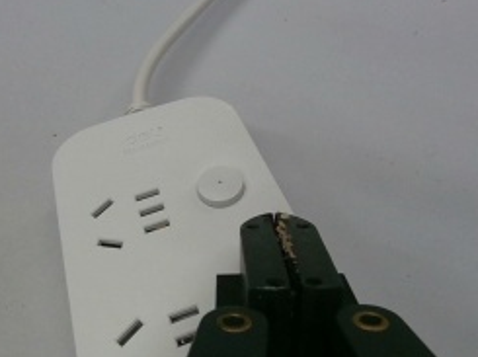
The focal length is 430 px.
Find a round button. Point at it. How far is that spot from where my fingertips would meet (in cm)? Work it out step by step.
Where the fingertips would meet: at (268, 233), depth: about 11.2 cm
Round button: at (219, 186), depth: about 12.9 cm
Forward = object depth - fingertip depth = 12.9 - 11.2 = 1.7 cm
Right of the fingertips: about -1.4 cm
Down from the fingertips: about -1.3 cm
Distance = sqrt(forward^2 + right^2 + down^2) = sqrt(1.7^2 + (-1.4)^2 + (-1.3)^2) = 2.6 cm
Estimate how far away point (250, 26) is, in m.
0.232
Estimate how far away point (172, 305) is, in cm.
11.1
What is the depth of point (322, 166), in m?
0.172
